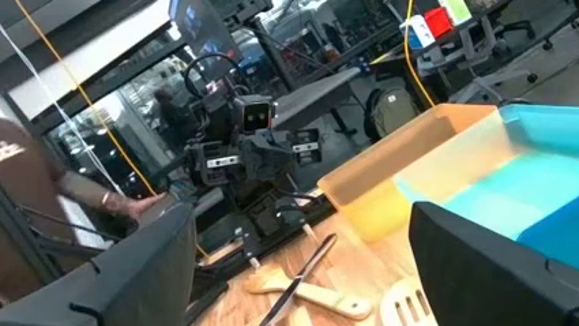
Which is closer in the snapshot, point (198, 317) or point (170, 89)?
point (198, 317)

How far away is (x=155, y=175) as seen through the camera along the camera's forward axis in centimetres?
391.8

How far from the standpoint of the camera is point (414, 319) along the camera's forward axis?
16.51 inches

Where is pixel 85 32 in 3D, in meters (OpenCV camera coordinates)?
(-1.687, -1.078, 3.501)

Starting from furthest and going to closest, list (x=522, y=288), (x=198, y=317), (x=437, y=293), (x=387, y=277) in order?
(x=198, y=317), (x=387, y=277), (x=437, y=293), (x=522, y=288)

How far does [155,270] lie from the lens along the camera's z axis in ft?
0.25

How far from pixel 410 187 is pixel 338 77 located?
2.626 feet

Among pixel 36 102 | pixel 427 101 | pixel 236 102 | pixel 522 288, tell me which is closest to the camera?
pixel 522 288

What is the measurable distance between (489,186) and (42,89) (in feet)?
12.36

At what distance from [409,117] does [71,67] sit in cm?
290.5

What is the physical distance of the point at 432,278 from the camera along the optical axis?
0.317 ft

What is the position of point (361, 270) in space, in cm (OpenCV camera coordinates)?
(8.9, 13.3, 55.9)

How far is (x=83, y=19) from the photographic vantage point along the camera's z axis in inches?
137.21

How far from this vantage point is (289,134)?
64.9cm

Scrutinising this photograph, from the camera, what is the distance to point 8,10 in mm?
3359

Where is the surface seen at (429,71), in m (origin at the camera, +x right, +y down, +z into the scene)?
(1.041, -0.683, 3.316)

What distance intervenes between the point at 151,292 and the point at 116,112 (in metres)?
4.06

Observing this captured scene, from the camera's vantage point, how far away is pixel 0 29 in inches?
131.49

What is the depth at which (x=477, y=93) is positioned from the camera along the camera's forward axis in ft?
11.84

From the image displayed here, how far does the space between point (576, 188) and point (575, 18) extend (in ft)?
13.46

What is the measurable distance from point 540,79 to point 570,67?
203mm

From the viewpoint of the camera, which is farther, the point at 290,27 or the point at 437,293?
the point at 290,27

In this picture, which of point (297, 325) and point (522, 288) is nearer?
point (522, 288)
